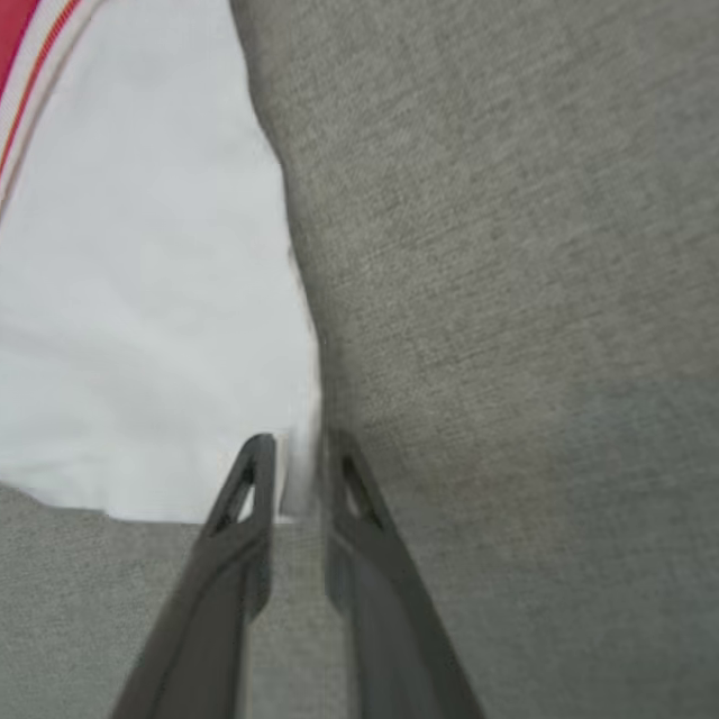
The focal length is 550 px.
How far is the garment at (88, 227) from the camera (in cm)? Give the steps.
Physical size ≈ 12.1 cm
Opposite edges: (72, 54), (116, 516)
Size in the image = √((116 - 72)² + (516 - 54)²) = 464 px
Distance = focal length × physical size / size in the image = 550 × 12.1 / 464 = 14.3 cm
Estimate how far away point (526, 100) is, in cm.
10.1
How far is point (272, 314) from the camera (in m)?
0.127
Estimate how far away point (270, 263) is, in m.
0.126
